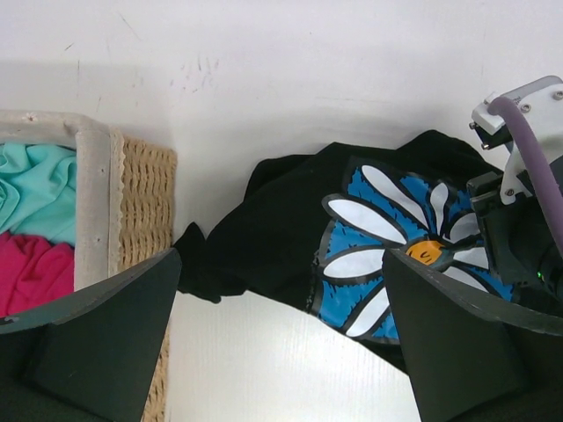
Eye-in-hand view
Range to the spot at x=230, y=98 in mm? Roughly is fine. Reply in plain English. Answer: Looking through the camera, the spot at x=230, y=98 is about 400 mm away.
Camera distance of the spot at x=255, y=62 in mm? Roughly is fine. Reply in plain English. Answer: The spot at x=255, y=62 has a depth from the camera of 397 mm.
how far away is the spot at x=51, y=310 from the camera in this shot
Answer in mm. Roughly is fine. Reply in plain English. Answer: The distance between the lens and the spot at x=51, y=310 is 82 mm.
